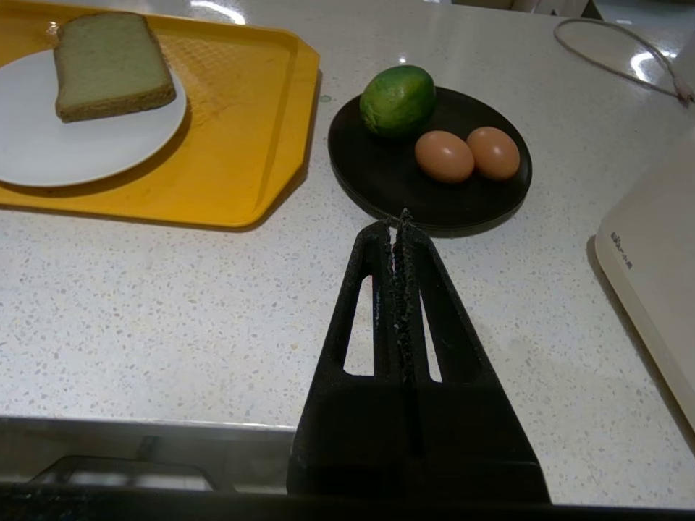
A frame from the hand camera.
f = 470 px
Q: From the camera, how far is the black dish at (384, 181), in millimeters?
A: Close to 444 mm.
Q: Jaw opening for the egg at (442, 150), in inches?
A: The egg at (442, 150): about 2.3 in.
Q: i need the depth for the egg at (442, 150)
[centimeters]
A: 42.7 cm.
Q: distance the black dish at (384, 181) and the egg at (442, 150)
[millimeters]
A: approx 60 mm
